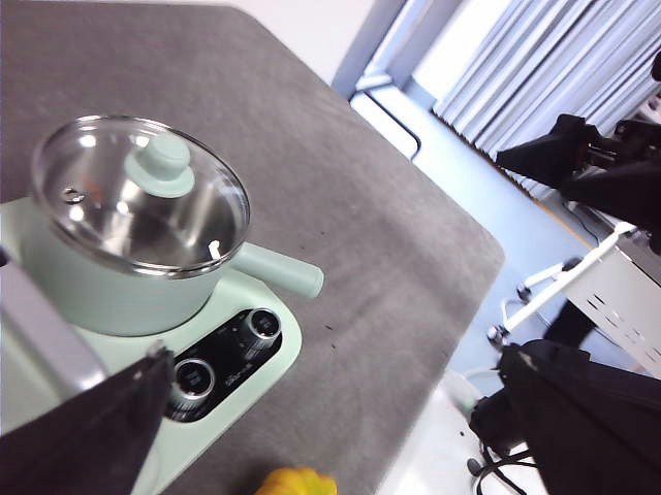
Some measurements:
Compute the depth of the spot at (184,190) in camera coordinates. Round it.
It's about 35 cm away.
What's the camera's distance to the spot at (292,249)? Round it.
The spot at (292,249) sits about 62 cm away.
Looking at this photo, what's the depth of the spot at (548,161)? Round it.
That's 38 cm.
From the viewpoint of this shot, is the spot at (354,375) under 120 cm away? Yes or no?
Yes.
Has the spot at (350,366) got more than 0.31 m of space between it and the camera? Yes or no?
Yes.
